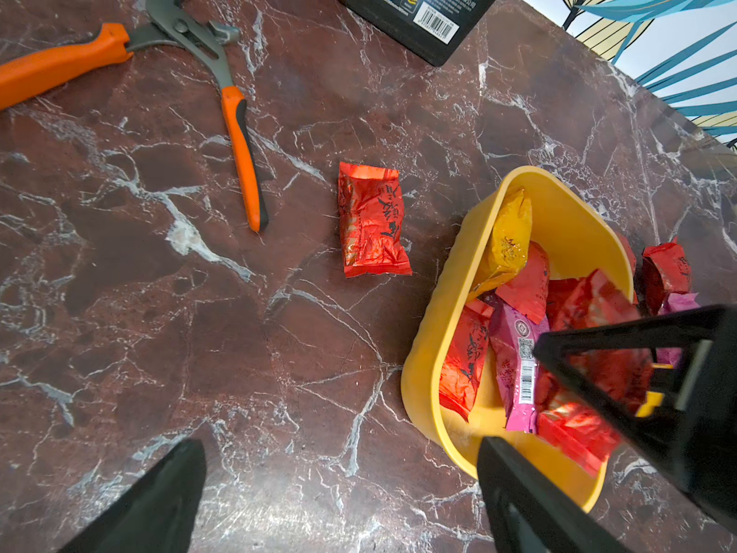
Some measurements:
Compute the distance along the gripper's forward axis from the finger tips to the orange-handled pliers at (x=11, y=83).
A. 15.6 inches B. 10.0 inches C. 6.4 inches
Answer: C. 6.4 inches
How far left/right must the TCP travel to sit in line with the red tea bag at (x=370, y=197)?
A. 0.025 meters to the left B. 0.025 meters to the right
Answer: B. 0.025 meters to the right
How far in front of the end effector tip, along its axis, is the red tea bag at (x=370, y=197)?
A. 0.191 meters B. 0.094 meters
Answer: A. 0.191 meters
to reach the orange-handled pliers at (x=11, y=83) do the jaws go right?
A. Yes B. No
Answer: B. No
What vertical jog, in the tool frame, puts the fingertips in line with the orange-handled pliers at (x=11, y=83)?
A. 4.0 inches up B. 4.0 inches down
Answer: A. 4.0 inches up
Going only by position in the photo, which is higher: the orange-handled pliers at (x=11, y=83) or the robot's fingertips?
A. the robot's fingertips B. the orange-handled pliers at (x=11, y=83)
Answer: B. the orange-handled pliers at (x=11, y=83)
